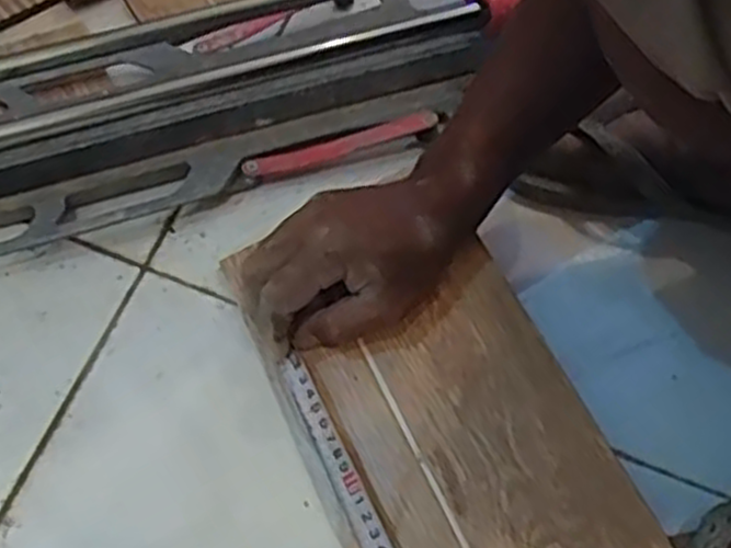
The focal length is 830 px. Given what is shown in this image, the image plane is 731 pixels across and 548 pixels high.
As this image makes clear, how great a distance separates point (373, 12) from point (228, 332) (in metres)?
0.302

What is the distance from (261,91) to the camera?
617 mm

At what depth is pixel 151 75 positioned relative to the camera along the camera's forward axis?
2.099ft

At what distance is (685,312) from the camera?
0.596 meters

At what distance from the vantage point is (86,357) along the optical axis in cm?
52.8

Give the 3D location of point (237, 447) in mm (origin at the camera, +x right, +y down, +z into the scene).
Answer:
(-81, 109, 513)

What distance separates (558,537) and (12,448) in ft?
1.065

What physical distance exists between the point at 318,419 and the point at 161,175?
0.214 meters

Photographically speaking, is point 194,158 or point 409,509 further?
point 194,158

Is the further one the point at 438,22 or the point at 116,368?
the point at 438,22

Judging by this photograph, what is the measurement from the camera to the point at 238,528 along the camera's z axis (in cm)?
48.8

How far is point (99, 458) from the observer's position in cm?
49.7

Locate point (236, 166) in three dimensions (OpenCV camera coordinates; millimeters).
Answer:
(-92, -76, 585)

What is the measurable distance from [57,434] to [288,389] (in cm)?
14.7

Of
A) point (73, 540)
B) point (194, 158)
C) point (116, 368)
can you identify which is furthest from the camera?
point (194, 158)

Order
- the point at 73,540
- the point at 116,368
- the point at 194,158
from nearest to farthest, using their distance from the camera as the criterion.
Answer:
the point at 73,540, the point at 116,368, the point at 194,158

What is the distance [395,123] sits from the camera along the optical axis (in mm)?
620

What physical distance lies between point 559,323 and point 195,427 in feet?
0.825

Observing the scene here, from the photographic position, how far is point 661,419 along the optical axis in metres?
0.555

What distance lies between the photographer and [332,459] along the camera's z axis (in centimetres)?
49.1

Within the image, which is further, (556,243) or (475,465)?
(556,243)

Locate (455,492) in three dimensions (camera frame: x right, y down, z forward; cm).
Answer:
(5.0, 12.6, 48.6)

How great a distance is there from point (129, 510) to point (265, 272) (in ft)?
0.546
